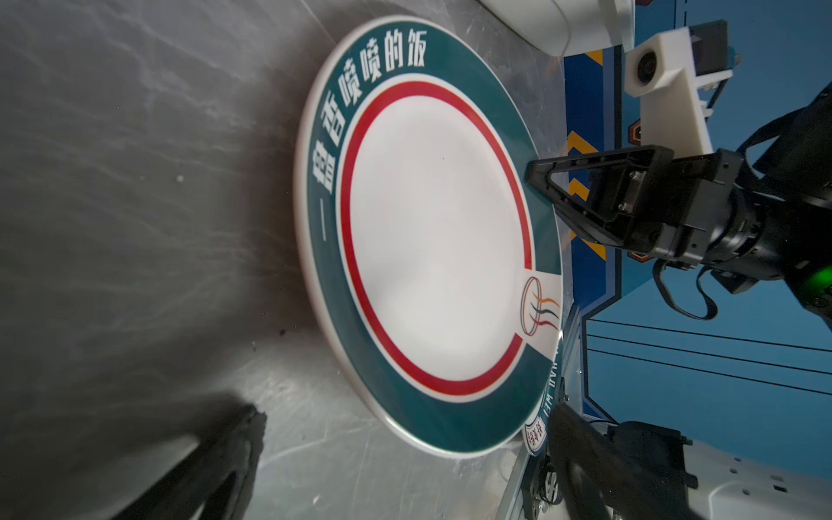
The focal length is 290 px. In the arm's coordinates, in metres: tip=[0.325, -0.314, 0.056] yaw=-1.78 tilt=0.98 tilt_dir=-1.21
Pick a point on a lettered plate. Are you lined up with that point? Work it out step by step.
Lettered plate: pixel (429, 232)
Going straight down, the gripper lands at: (322, 387)
Gap right in the picture ≈ 0.057 m
Gap up in the picture ≈ 0.062 m
Picture right, in the arm's axes = (cos(yaw), sin(yaw)) = (cos(-1.78), sin(-1.78)) = (-0.208, -0.978)
Picture up, in the arm's axes = (-sin(yaw), cos(yaw)) = (0.978, -0.208)
Move = gap right · picture right + gap up · picture up = 0.057 · (-0.208, -0.978) + 0.062 · (0.978, -0.208) = (0.049, -0.069) m
Goal = tip + move = (0.325, -0.314) + (0.049, -0.069) = (0.374, -0.383) m
Distance to move = √(0.049² + (-0.069)²) = 0.085 m
Lined up (within 0.02 m)? 0.085 ≥ 0.02, so no
